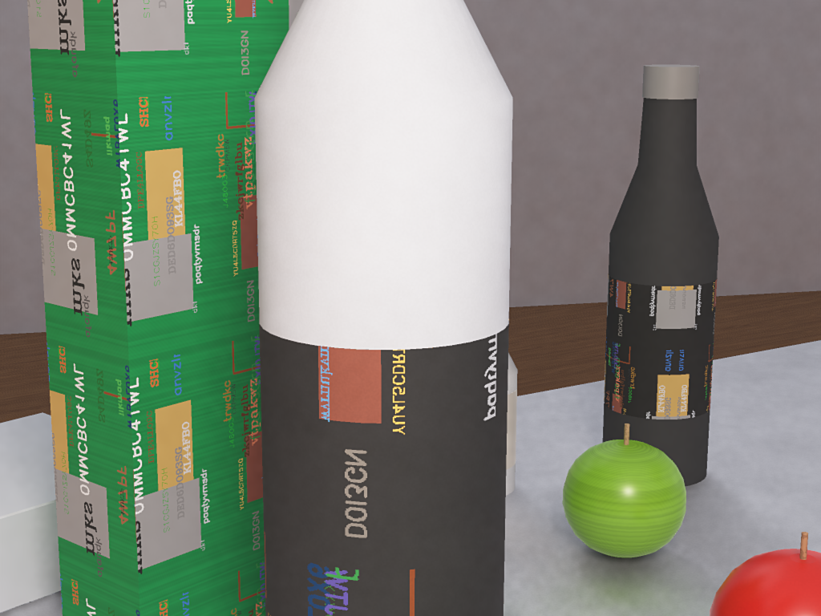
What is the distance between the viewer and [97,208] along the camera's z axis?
1.688ft

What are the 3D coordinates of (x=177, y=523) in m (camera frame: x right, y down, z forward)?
(-0.093, 0.086, 0.547)

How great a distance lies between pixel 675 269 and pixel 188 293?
12.05 inches

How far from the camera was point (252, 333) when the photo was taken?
1.847 ft

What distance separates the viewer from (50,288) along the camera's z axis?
54.4 cm

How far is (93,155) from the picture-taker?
511 mm

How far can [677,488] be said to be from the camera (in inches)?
25.64

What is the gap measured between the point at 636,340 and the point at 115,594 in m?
0.33

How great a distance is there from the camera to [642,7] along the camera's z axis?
414.1 cm

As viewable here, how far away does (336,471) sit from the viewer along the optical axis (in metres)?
0.45

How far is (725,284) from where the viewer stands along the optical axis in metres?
4.41

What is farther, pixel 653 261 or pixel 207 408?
pixel 653 261

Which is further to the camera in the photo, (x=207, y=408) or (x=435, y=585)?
(x=207, y=408)

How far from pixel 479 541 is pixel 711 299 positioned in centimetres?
32.7

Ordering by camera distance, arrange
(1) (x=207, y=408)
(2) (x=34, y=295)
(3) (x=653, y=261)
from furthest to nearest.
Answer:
(2) (x=34, y=295) > (3) (x=653, y=261) > (1) (x=207, y=408)

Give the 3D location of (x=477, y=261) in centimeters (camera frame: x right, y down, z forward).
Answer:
(2.2, -1.5, 44.7)

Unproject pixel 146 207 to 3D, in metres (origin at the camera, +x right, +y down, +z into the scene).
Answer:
(-0.099, -0.038, 0.513)

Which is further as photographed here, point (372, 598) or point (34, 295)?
point (34, 295)

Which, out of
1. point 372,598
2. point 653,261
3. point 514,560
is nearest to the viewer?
point 372,598

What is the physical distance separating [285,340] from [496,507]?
0.10 metres

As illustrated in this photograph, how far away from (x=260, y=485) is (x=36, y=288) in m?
3.45

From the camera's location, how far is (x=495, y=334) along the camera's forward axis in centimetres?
46.2

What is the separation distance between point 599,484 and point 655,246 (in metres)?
0.15
